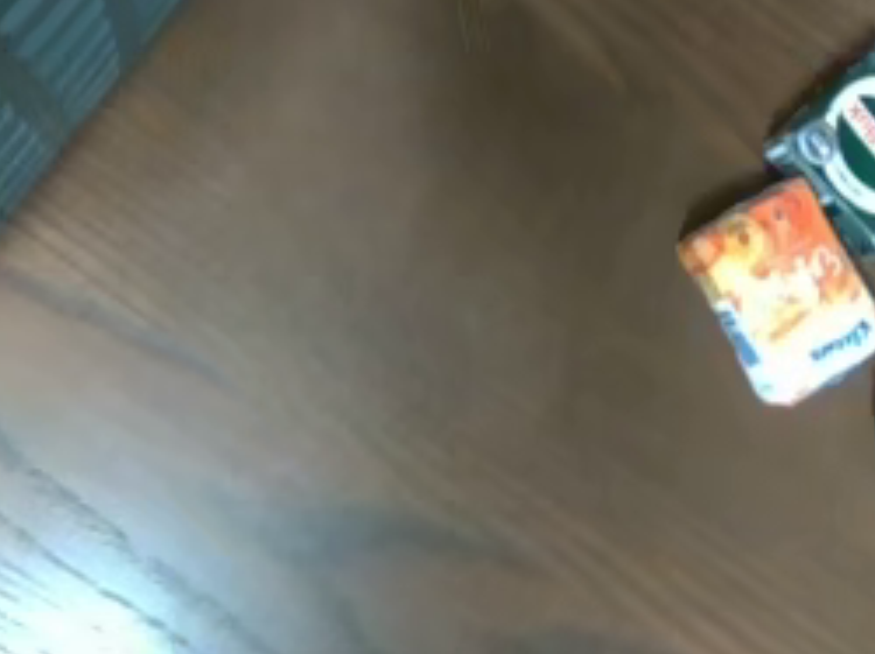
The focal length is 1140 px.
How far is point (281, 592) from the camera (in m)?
0.419
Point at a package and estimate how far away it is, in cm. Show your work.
Position in the image: (771, 267)
Edges: (735, 208), (836, 380)
Size in the image = √((836 - 735)² + (380 - 208)²) = 199 px
Real size ≈ 7.6 cm
Distance from the camera = focal length × real size / size in the image = 1140 × 7.6 / 199 = 43.5 cm
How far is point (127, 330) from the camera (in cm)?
42.2
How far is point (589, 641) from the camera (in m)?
0.434
